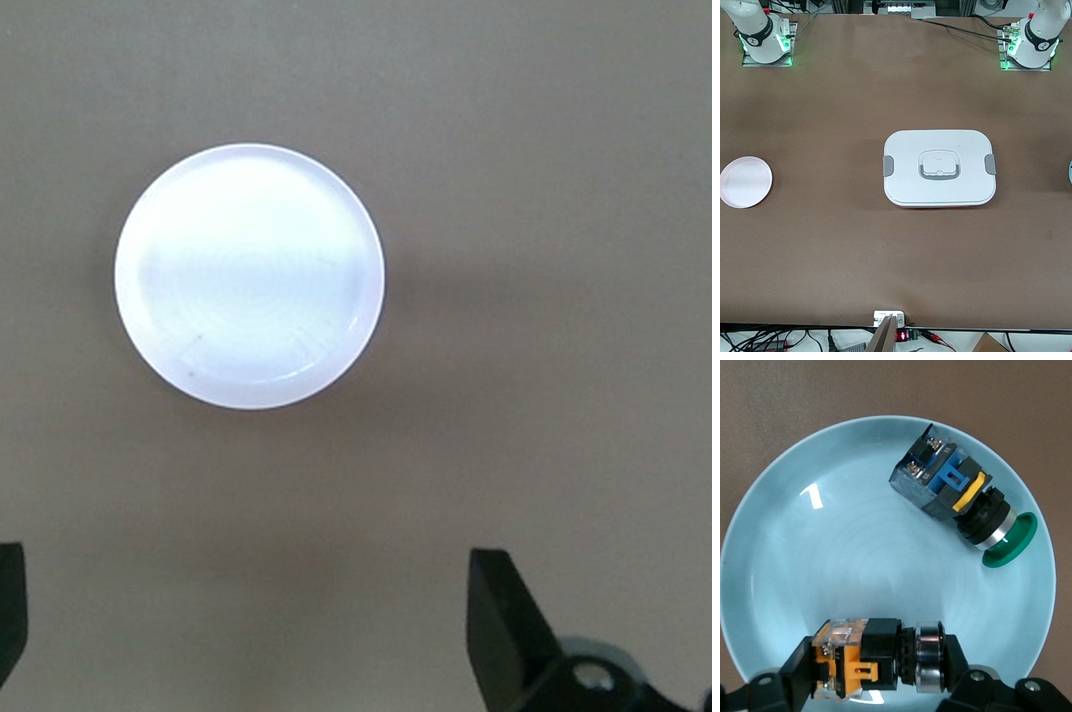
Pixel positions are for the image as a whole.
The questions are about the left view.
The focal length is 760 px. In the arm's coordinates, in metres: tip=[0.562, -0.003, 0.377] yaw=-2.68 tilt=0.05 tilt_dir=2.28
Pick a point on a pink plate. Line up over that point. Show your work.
Pink plate: pixel (248, 274)
Spot straight below the gripper: (276, 291)
Offset right in the picture ≈ -0.018 m
Offset up in the picture ≈ 0.012 m
Picture right, in the arm's axes = (cos(yaw), sin(yaw)) = (cos(-2.68), sin(-2.68)) = (-0.895, -0.445)
Picture up, in the arm's axes = (-sin(yaw), cos(yaw)) = (0.445, -0.895)
Move = offset right × picture right + offset up × picture up = -0.018 × (-0.895, -0.445) + 0.012 × (0.445, -0.895) = (0.021, -0.003) m
Goal = tip + move = (0.562, -0.003) + (0.021, -0.003) = (0.583, -0.006) m
Distance to move = √(0.021² + (-0.003)²) = 0.021 m
Lined up before moving (within 0.02 m)? 0.021 ≥ 0.02, so no
